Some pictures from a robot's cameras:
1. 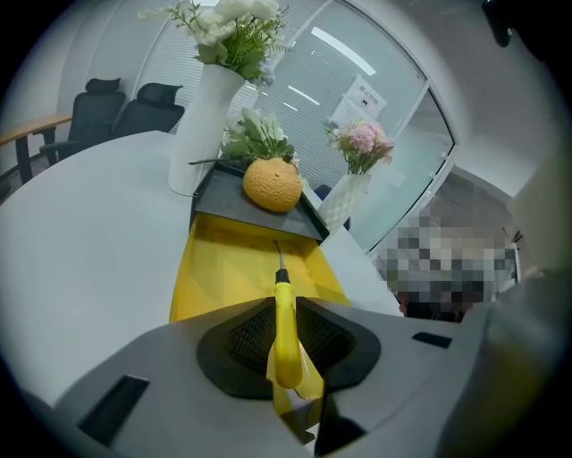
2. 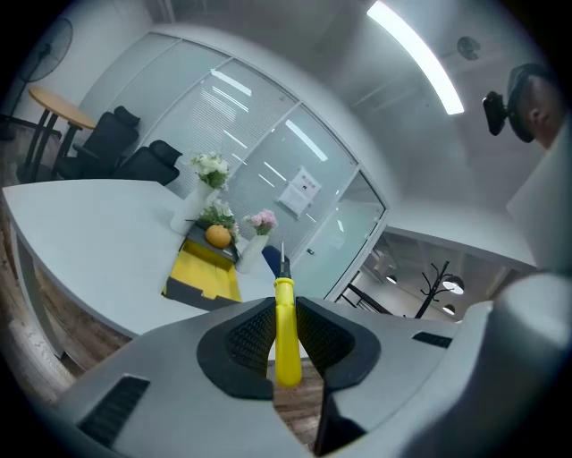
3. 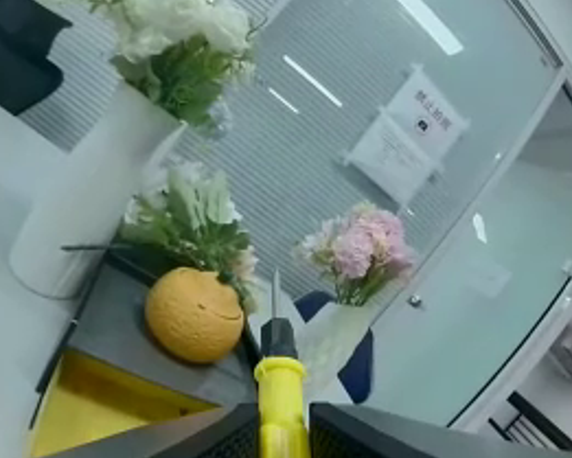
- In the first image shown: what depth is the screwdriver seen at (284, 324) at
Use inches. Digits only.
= 3.9
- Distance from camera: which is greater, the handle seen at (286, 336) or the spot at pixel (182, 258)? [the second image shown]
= spot at pixel (182, 258)
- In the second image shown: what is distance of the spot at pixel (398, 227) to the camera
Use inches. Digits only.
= 68.3
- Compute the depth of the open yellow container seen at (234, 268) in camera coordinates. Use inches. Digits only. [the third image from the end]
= 6.7
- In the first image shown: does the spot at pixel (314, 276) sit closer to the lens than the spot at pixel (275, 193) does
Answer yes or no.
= No.
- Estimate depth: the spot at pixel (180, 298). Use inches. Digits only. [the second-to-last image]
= 9.3
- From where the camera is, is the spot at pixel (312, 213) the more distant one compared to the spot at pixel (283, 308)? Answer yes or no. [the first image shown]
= Yes.
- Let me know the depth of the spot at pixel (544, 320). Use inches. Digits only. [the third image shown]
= 61.7
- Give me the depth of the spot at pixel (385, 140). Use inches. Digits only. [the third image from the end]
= 6.9
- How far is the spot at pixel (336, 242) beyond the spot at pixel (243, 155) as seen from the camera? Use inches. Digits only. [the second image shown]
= 32.8
